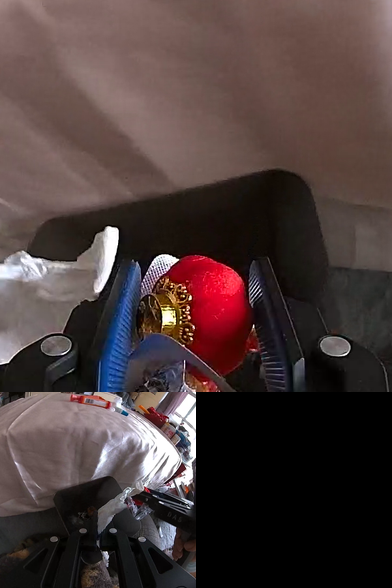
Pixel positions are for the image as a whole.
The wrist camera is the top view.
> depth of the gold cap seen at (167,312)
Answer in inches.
4.0 inches
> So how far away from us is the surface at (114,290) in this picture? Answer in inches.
4.0 inches
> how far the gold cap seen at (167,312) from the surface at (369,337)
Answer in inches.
13.5 inches
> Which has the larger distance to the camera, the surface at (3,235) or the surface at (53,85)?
the surface at (3,235)
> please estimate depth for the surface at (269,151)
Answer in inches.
8.1 inches
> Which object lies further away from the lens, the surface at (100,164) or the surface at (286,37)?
the surface at (100,164)
